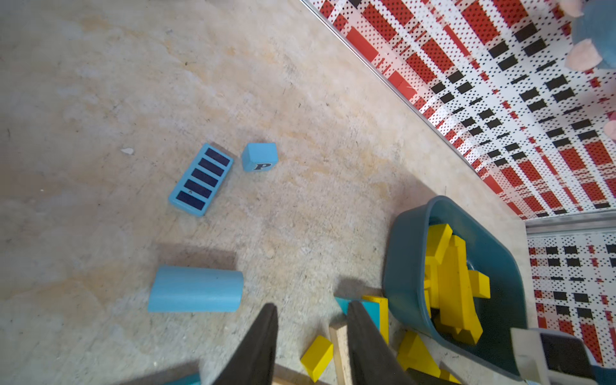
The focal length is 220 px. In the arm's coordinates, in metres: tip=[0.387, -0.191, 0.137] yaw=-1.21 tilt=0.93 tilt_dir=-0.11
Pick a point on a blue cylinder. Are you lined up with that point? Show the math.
Blue cylinder: at (196, 289)
Spot straight below the gripper: (239, 290)
Error right in the image ≈ -0.038 m
Error up in the image ≈ 0.005 m
Image right, in the arm's axes = (cos(yaw), sin(yaw)) = (cos(-1.21), sin(-1.21)) = (0.353, -0.936)
Image up, in the arm's axes = (-sin(yaw), cos(yaw)) = (0.936, 0.353)
Move = error right · image right + error up · image up = -0.038 · (0.353, -0.936) + 0.005 · (0.936, 0.353) = (-0.009, 0.037) m
Goal = tip + move = (0.387, -0.191) + (-0.009, 0.037) = (0.378, -0.154) m
Length of the move = √((-0.009)² + 0.037²) = 0.038 m
Lined up (within 0.02 m)? 0.038 ≥ 0.02, so no
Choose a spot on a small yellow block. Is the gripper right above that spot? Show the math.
Small yellow block: at (316, 356)
Spot straight below the gripper: (239, 290)
Error right in the image ≈ 0.072 m
Error up in the image ≈ -0.054 m
Image right, in the arm's axes = (cos(yaw), sin(yaw)) = (cos(-1.21), sin(-1.21)) = (0.353, -0.936)
Image up, in the arm's axes = (-sin(yaw), cos(yaw)) = (0.936, 0.353)
Move = error right · image right + error up · image up = 0.072 · (0.353, -0.936) + (-0.054) · (0.936, 0.353) = (-0.025, -0.086) m
Goal = tip + move = (0.387, -0.191) + (-0.025, -0.086) = (0.362, -0.277) m
Length of the move = √((-0.025)² + (-0.086)²) = 0.090 m
Lined up (within 0.02 m)? 0.090 ≥ 0.02, so no
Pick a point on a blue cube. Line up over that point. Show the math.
Blue cube: at (260, 156)
Spot straight below the gripper: (239, 290)
Error right in the image ≈ 0.001 m
Error up in the image ≈ 0.113 m
Image right, in the arm's axes = (cos(yaw), sin(yaw)) = (cos(-1.21), sin(-1.21)) = (0.353, -0.936)
Image up, in the arm's axes = (-sin(yaw), cos(yaw)) = (0.936, 0.353)
Move = error right · image right + error up · image up = 0.001 · (0.353, -0.936) + 0.113 · (0.936, 0.353) = (0.106, 0.039) m
Goal = tip + move = (0.387, -0.191) + (0.106, 0.039) = (0.493, -0.152) m
Length of the move = √(0.106² + 0.039²) = 0.113 m
Lined up before moving (within 0.02 m)? 0.113 ≥ 0.02, so no
